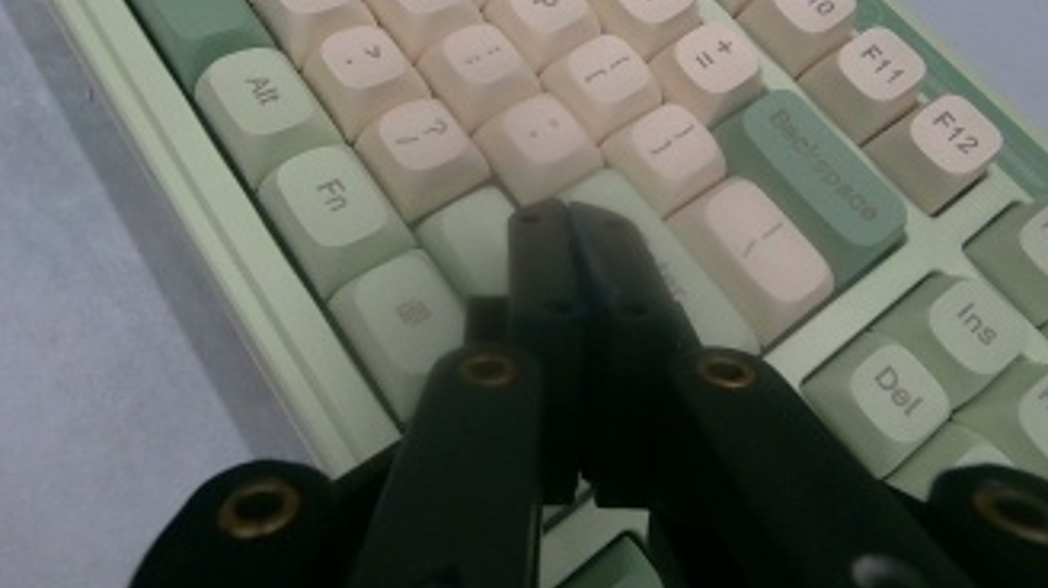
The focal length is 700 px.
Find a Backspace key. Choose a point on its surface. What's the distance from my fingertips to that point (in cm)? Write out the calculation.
Where the fingertips would meet: pixel (564, 283), depth ≈ 11.2 cm
Backspace key: pixel (816, 161), depth ≈ 12.4 cm
Forward = object depth - fingertip depth = 12.4 - 11.2 = 1.2 cm
Right of the fingertips ≈ 4.6 cm
Down from the fingertips ≈ -2.1 cm
Distance = sqrt(forward^2 + right^2 + down^2) = sqrt(1.2^2 + 4.6^2 + (-2.1)^2) = 5.2 cm
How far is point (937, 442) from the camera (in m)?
0.11
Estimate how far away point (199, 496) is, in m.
0.06
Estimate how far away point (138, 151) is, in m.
0.12
